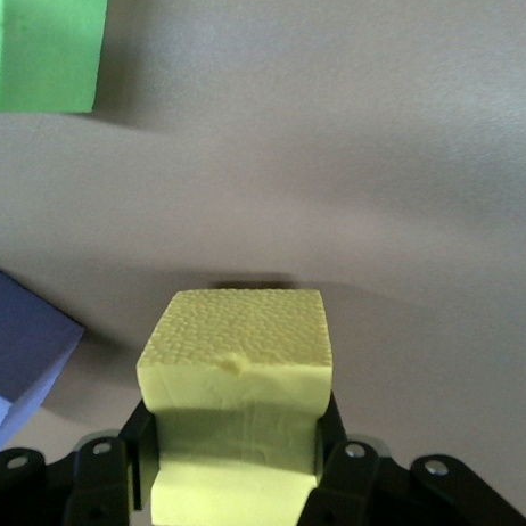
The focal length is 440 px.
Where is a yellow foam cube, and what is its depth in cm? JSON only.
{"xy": [235, 366], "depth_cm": 13.0}
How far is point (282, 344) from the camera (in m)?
0.139
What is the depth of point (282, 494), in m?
0.143
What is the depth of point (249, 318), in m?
0.157
